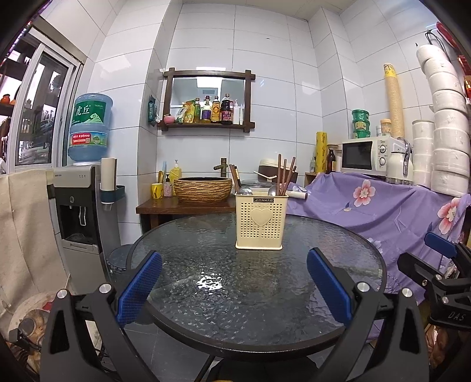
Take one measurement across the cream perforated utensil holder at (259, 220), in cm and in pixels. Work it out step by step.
Physical size ≈ 13.1 cm
Opposite edges: (236, 220), (284, 221)
Apparent size = √((284 − 236)² + (221 − 220)²) = 48 px
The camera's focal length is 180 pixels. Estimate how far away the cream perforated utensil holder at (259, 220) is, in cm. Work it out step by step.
Distance = focal length × physical size / apparent size = 180 × 13.1 / 48 = 49.1 cm
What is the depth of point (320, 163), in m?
1.371
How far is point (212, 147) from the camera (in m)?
1.406
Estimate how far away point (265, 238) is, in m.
0.490
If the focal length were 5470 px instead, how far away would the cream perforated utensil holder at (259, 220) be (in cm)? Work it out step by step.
Distance = focal length × physical size / apparent size = 5470 × 13.1 / 48 = 1492.9 cm
